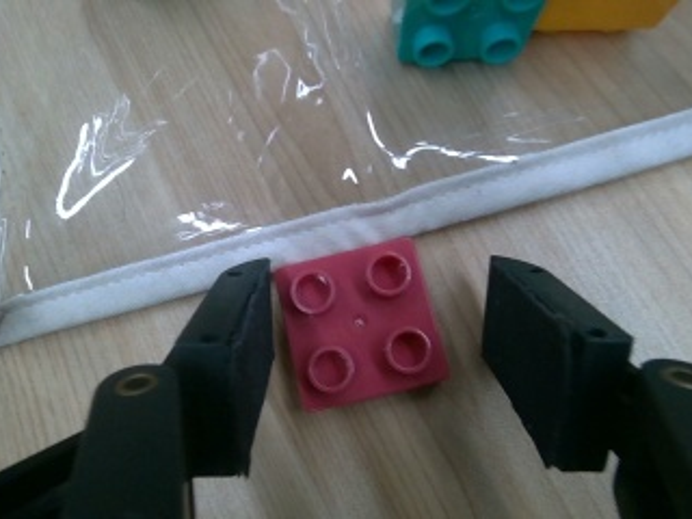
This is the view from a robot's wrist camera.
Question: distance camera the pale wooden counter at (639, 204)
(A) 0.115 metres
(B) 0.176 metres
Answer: A

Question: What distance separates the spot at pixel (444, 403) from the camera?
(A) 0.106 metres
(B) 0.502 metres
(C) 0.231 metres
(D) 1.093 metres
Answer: A

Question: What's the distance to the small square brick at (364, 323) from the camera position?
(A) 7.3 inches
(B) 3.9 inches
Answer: B

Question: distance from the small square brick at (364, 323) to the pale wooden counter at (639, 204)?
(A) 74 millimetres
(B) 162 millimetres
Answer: A

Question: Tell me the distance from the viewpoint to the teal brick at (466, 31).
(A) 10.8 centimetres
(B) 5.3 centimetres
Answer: A

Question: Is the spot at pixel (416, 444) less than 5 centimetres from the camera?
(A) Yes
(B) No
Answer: B

